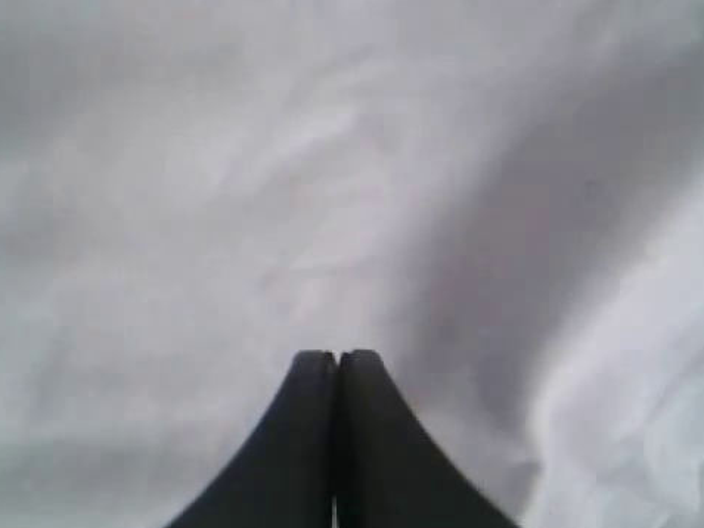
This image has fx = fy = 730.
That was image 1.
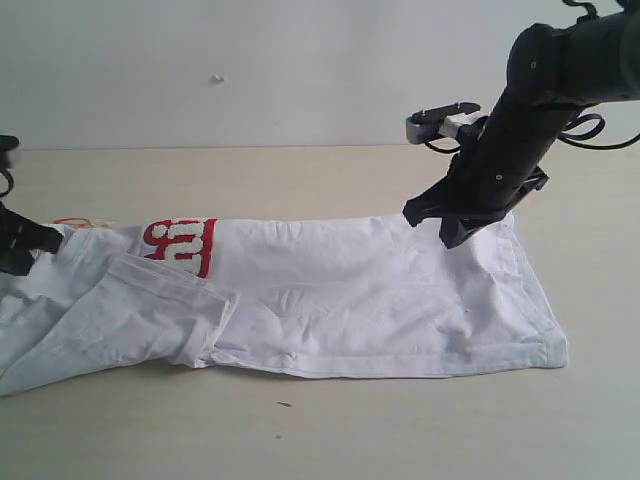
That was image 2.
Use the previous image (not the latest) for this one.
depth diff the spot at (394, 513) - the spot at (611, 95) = -11.5 centimeters
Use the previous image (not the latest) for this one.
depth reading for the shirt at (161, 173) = 19.2 centimeters
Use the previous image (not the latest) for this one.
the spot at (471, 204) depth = 19.4 centimeters
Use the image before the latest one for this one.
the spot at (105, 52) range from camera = 18.5 centimeters
